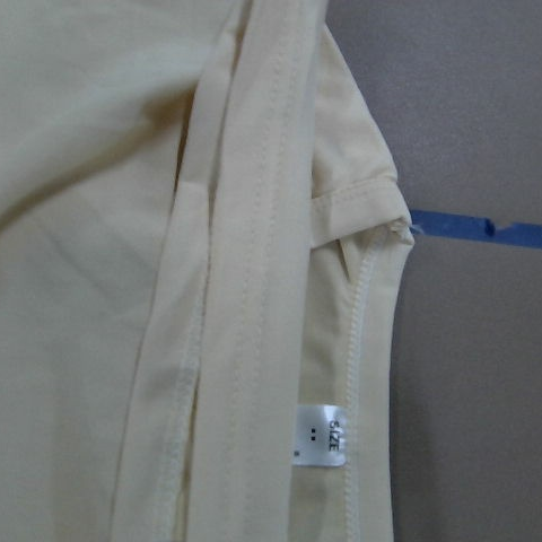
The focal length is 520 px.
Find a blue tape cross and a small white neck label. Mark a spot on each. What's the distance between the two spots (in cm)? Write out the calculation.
Blue tape cross: pixel (428, 223), depth ≈ 20.7 cm
Small white neck label: pixel (321, 429), depth ≈ 17.7 cm
Gap across the image ≈ 8.5 cm
Depth gap = 20.7 - 17.7 = 3.0 cm
Total distance = sqrt(gap across the image^2 + depth gap^2) = sqrt(8.5^2 + 3.0^2) = 9.0 cm
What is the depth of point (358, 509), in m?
0.17
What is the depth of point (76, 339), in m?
0.17
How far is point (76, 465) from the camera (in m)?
0.16
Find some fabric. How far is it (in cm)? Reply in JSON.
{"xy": [175, 242], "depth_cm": 17.7}
